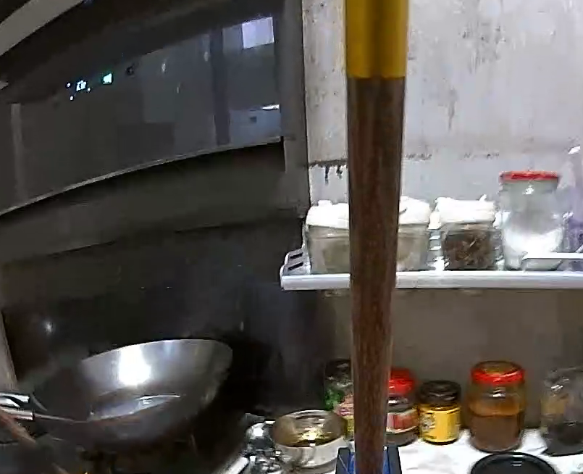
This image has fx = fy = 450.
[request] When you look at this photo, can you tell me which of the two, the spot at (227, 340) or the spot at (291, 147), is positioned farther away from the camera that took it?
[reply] spot at (227, 340)
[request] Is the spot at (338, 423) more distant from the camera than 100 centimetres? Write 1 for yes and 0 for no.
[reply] 0
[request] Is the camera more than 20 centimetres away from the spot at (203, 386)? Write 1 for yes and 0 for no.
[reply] 1
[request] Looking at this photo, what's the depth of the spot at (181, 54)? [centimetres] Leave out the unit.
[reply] 74.2
